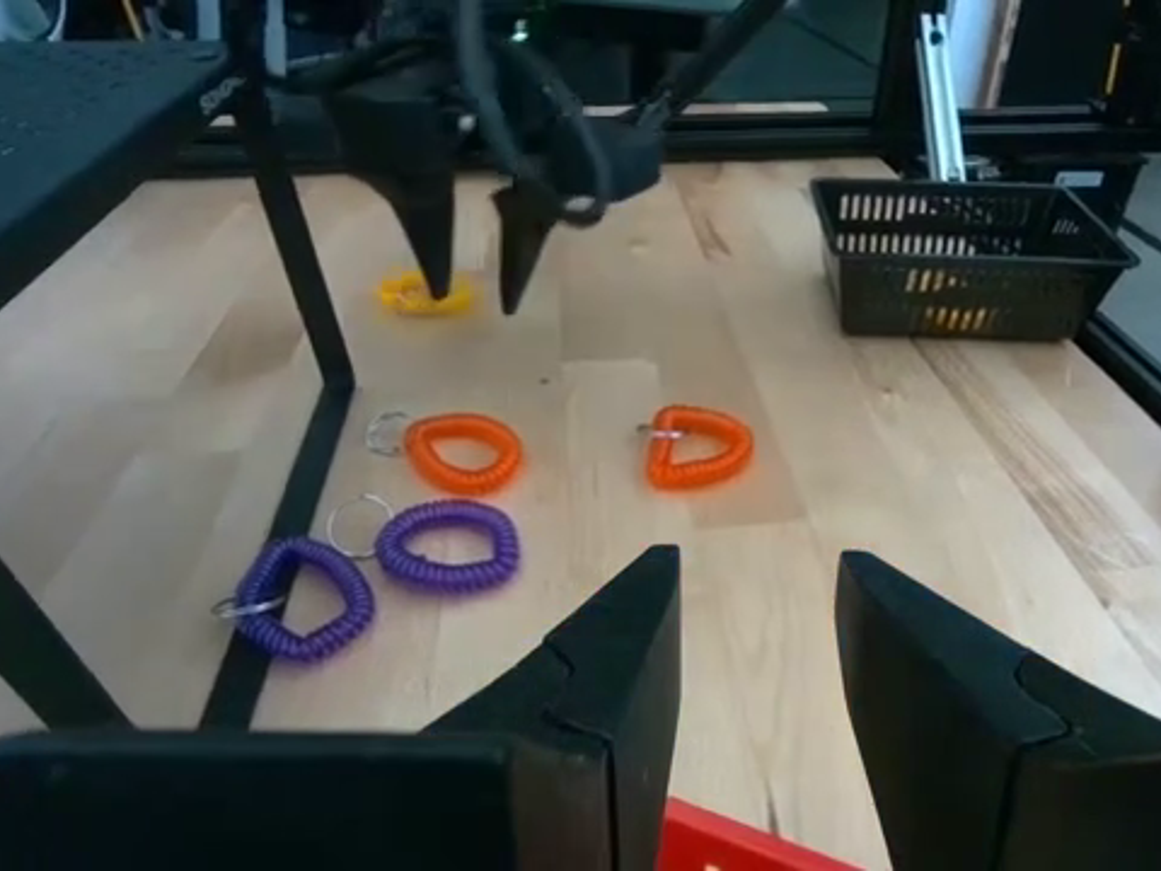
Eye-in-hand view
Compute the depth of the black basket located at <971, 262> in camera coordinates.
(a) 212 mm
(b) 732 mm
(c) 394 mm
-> (c) 394 mm
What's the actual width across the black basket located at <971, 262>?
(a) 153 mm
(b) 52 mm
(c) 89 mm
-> (a) 153 mm
